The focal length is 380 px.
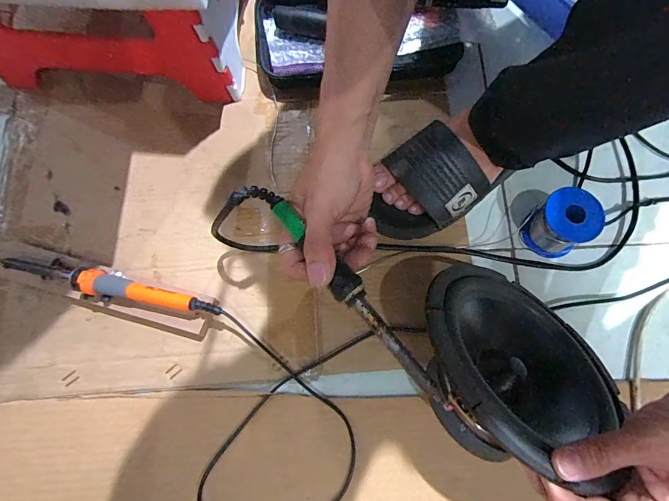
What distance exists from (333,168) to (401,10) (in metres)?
0.14

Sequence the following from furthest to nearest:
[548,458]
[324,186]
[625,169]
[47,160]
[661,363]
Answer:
[47,160] → [625,169] → [661,363] → [324,186] → [548,458]

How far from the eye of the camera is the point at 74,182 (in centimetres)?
50.3

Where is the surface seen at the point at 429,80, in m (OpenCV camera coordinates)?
(0.131, -0.232, 0.510)

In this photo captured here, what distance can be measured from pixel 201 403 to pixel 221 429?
3.5 cm

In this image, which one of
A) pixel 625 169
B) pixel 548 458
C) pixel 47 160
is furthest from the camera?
pixel 47 160

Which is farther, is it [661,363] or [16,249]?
[16,249]

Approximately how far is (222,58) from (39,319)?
1.187 ft

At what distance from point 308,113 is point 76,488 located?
478mm

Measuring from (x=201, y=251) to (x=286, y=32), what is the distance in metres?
0.31

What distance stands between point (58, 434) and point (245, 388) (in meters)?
0.19

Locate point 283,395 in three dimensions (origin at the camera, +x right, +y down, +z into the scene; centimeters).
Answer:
(-5.1, 15.3, 40.9)

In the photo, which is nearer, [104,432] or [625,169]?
[104,432]

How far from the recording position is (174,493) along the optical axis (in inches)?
15.19

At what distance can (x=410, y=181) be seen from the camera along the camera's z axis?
41.9cm

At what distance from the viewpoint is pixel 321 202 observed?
30.3 centimetres

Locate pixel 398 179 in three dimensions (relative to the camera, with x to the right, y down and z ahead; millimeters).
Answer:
(74, -81, 428)

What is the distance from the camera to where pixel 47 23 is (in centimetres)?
58.8

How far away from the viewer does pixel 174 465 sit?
39.7 cm

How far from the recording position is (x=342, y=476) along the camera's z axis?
38.3cm

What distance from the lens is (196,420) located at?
0.41 meters

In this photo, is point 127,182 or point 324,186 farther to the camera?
point 127,182

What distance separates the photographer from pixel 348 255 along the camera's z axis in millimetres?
322
